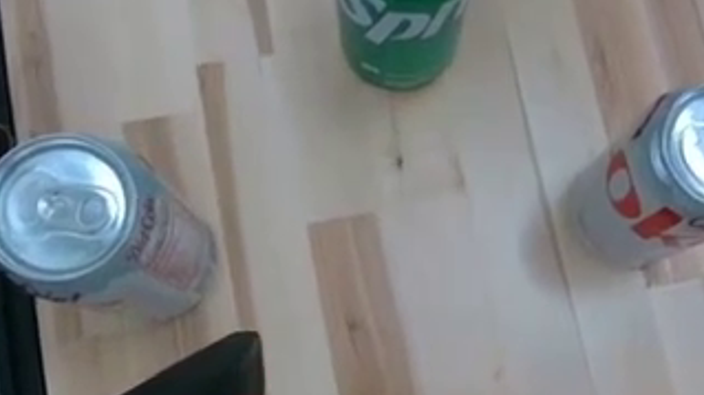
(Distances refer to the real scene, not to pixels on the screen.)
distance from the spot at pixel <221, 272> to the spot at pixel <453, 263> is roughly 12.2 cm
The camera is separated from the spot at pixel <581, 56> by 41.4 cm.
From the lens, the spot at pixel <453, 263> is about 38.4 cm away.
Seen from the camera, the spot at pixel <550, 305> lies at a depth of 37.6 cm.
